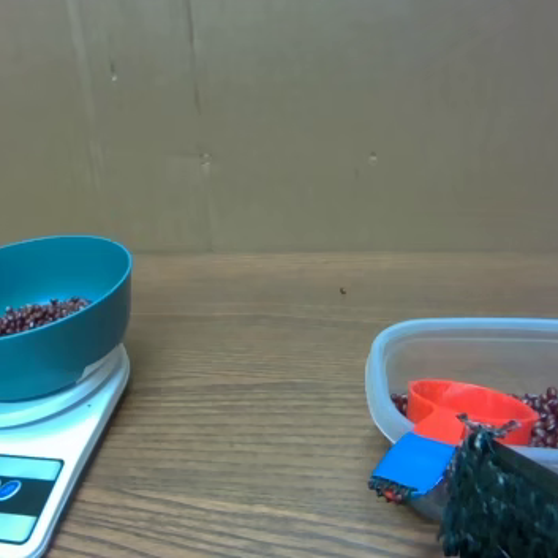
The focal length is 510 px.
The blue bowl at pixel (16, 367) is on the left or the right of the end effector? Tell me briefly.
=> Left, as far as I can tell.
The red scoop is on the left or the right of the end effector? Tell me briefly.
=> Right, as far as I can tell.
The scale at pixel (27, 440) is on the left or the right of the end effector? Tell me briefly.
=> Left, as far as I can tell.
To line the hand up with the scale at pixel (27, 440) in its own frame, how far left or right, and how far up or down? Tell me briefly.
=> Shift 12.1cm left and 17.3cm down.
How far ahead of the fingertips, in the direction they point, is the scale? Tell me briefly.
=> Roughly 19.1cm ahead of the tips.
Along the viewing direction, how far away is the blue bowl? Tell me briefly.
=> Depth: 32.3cm.
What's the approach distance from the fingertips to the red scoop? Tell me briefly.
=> Roughly 13.6cm.
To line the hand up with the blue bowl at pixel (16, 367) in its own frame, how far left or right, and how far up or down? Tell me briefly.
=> Go 12.2cm left and 11.8cm down.
